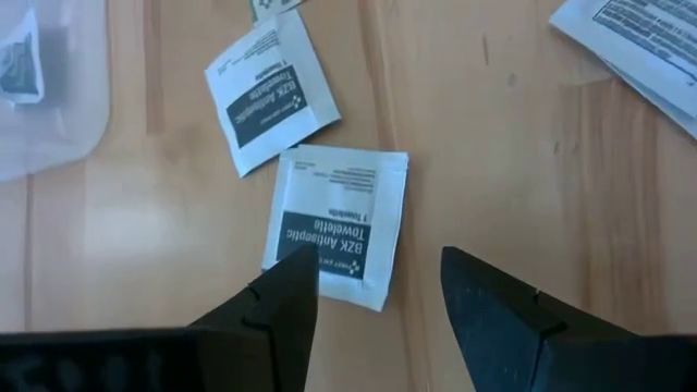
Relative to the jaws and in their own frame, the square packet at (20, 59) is 20 centimetres left, 6 centimetres up and 11 centimetres forward.
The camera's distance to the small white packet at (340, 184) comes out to 14 centimetres.
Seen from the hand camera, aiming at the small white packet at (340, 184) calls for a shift up.
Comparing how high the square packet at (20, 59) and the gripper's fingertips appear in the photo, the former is higher.
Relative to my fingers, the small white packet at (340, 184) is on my left.
